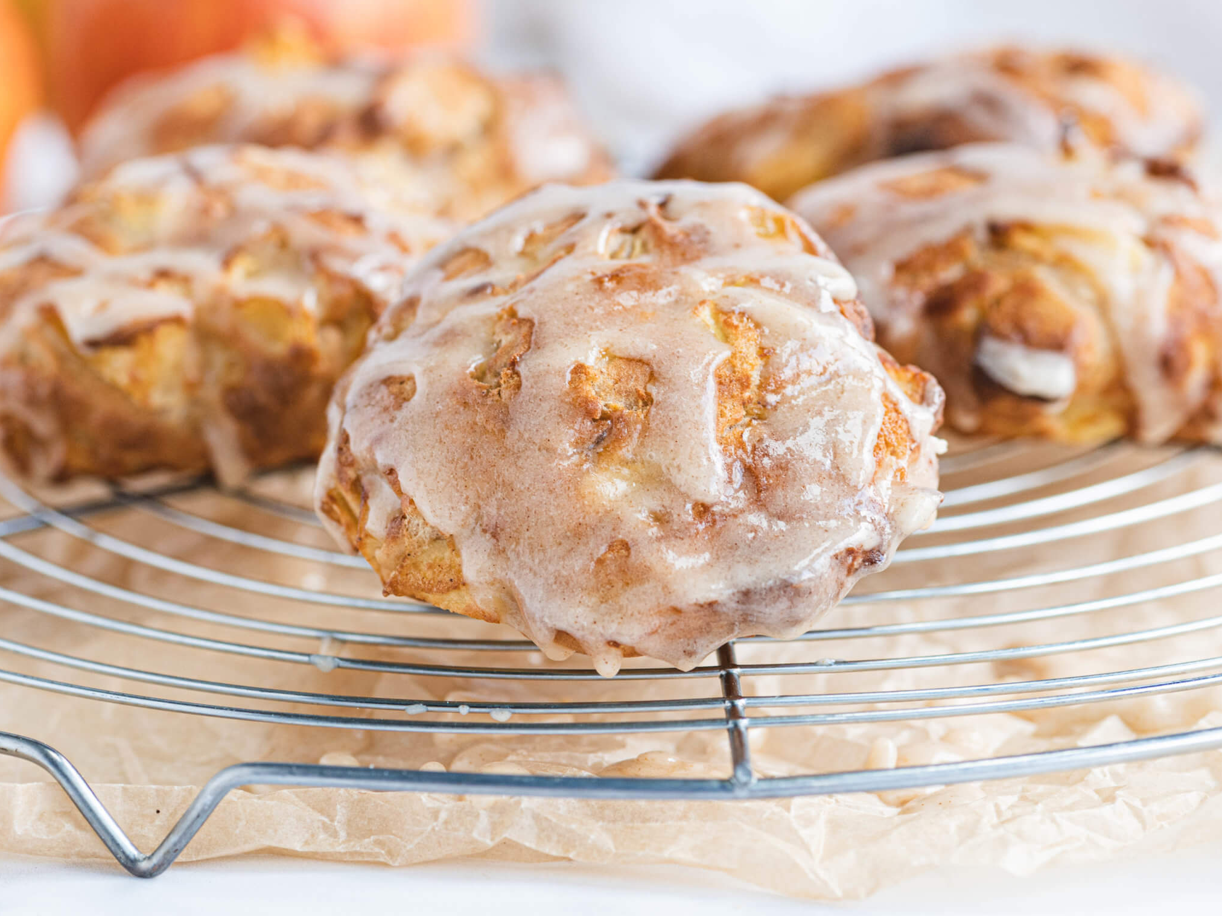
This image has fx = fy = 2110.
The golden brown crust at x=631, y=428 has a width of 8.5 centimetres.
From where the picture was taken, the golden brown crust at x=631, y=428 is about 29.1 centimetres away.
